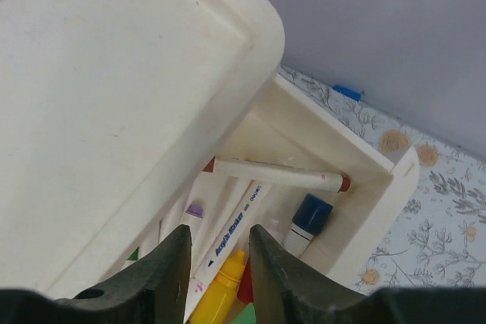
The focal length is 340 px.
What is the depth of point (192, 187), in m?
0.243
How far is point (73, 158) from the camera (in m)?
0.168
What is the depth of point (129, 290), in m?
0.076
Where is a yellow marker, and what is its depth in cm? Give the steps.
Position in the image: (207, 318)
Edge pixels: (208, 287), (234, 299)
Size in the image = √((234 − 208)² + (299 − 287)²) = 29 px
Real size ≈ 1.9 cm
Depth = focal length × real size ÷ size in the image = 340 × 1.9 ÷ 29 = 22.3 cm
